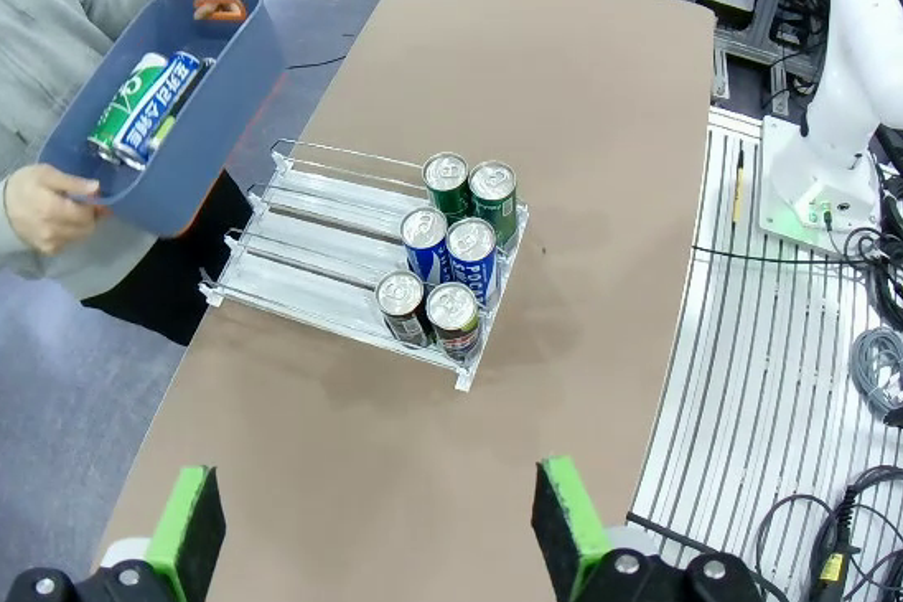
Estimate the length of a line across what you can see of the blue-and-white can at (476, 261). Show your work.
Physical size ≈ 4.7 cm
Endpoints: (452, 264), (496, 260)
Size in pixels = √((496 − 452)² + (264 − 260)²) = 44 px
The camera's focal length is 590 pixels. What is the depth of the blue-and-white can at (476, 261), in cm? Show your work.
Distance = focal length × physical size / size in pixels = 590 × 4.7 / 44 = 63.0 cm
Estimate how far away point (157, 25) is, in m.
0.69
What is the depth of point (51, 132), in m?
0.60
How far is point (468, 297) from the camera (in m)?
0.60
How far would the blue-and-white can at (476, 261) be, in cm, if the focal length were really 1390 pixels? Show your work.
Distance = focal length × physical size / size in pixels = 1390 × 4.7 / 44 = 148.5 cm
